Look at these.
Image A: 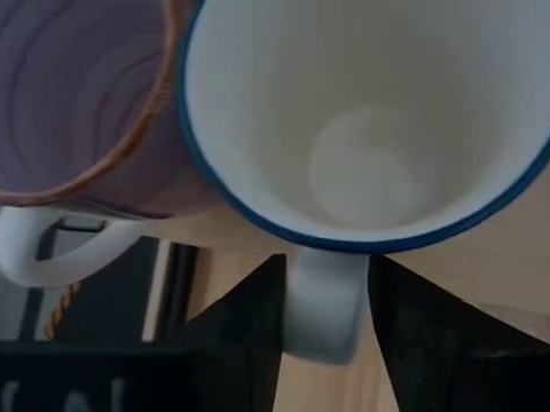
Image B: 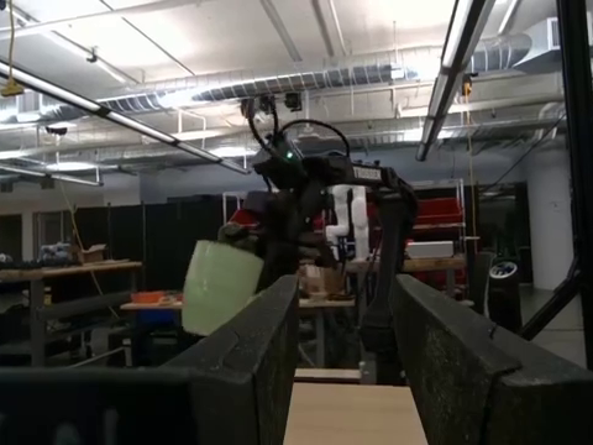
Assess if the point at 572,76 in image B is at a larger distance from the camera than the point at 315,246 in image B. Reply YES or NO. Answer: YES
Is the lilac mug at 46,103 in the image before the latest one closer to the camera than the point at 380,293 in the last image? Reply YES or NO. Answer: YES
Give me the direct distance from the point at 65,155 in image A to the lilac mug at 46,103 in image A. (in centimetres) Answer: Approx. 2.0 cm
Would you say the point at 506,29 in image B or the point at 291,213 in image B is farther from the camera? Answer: The point at 506,29 in image B
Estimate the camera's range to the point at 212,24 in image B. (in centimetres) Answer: Approx. 320.5 cm
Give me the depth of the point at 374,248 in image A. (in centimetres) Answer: Approx. 7.0 cm
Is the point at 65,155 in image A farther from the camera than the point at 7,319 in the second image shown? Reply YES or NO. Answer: NO
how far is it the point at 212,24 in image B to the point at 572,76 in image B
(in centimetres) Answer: Approx. 306.3 cm
